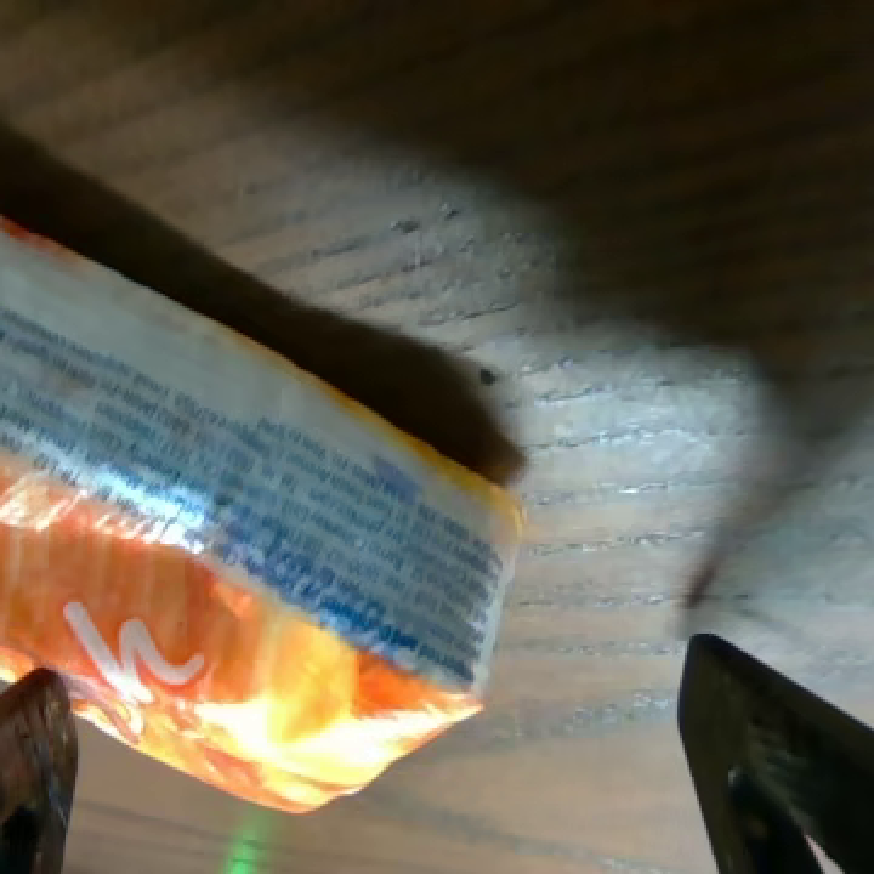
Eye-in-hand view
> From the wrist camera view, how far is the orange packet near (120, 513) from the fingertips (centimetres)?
Roughly 4.2 cm.
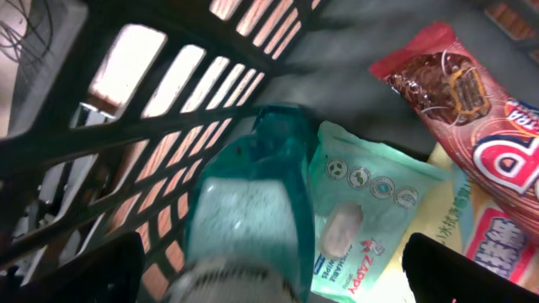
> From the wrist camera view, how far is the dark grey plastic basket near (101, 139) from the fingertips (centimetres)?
Roughly 6.2 cm.
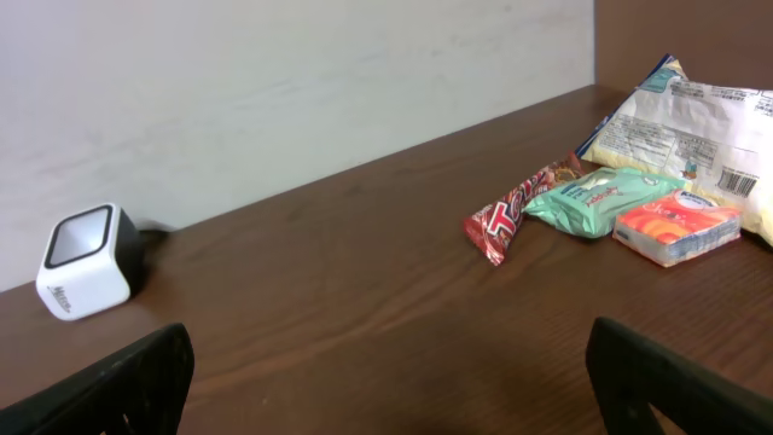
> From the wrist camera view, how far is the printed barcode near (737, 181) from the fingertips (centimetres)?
Roughly 35.0 cm.
